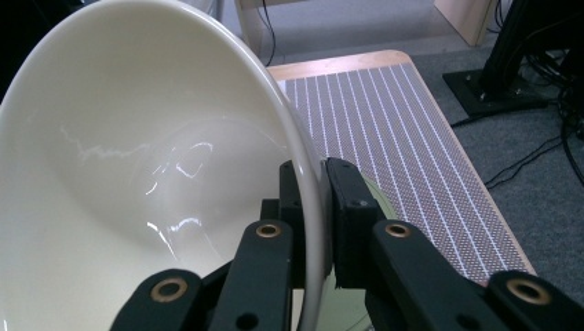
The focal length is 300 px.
[request] Next: the spot at (539, 120) or the spot at (386, 36), which is closer to the camera?
[reply] the spot at (539, 120)
[request] Next: the spot at (149, 268) or the spot at (481, 50), which is closer to the camera?
[reply] the spot at (149, 268)
[request] Next: the spot at (331, 51) or the spot at (508, 178), which is closer to the camera?
[reply] the spot at (508, 178)
[request] What's the distance from my viewpoint to the spot at (416, 174), in millimetres? No need to be exact.
[reply] 251 millimetres
[request] What is the direct line distance between the spot at (539, 120) and the spot at (386, 36), in millimetres? No need to be exact.
[reply] 924 millimetres
